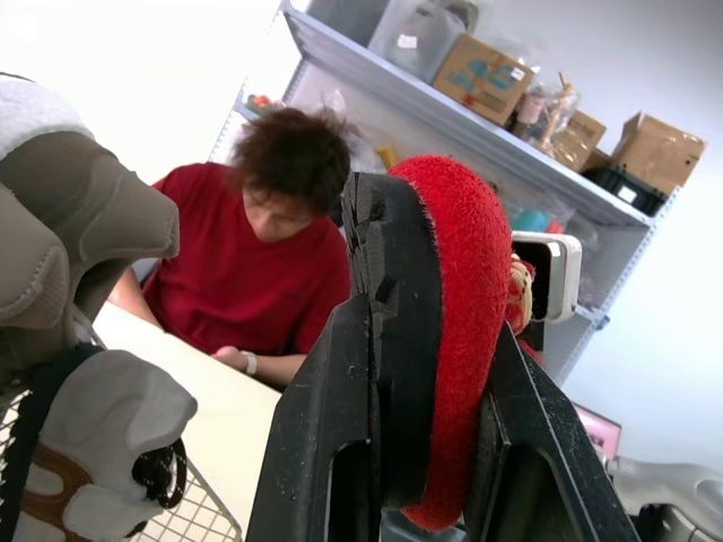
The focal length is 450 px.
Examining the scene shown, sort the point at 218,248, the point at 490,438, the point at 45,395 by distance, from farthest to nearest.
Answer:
the point at 218,248
the point at 45,395
the point at 490,438

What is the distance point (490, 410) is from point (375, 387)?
0.016 meters

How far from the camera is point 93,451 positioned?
0.591 feet

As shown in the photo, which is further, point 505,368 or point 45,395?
point 45,395

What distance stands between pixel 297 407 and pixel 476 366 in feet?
0.085

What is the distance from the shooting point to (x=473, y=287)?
0.064 metres

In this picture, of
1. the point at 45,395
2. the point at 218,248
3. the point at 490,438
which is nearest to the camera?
the point at 490,438

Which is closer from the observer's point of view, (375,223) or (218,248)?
(375,223)

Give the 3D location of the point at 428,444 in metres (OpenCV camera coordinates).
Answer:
(0.009, 0.025, 0.065)

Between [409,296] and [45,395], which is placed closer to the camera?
[409,296]

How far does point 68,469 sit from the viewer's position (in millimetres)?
178

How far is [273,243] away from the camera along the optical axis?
1023 mm

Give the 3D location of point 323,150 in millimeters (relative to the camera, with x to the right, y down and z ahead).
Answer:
(-78, -231, 861)

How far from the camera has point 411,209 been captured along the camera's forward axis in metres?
0.073

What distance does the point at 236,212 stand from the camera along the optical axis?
3.318ft

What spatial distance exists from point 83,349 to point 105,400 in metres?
0.028

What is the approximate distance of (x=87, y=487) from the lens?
17.8cm

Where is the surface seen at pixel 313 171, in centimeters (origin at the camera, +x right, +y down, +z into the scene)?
(-9.7, -19.0, 85.6)

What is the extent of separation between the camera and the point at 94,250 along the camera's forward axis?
19.3cm

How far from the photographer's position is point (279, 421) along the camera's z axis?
6.1 centimetres

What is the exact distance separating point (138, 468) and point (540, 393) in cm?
19.2

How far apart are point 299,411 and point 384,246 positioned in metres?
0.027

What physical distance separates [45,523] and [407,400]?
19.5 cm
